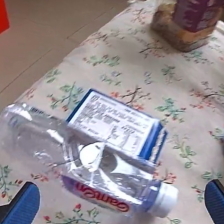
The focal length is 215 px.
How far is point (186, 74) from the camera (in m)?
0.30
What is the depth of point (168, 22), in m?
0.32
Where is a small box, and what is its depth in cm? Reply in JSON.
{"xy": [120, 124], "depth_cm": 23.1}
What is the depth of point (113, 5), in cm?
88.5
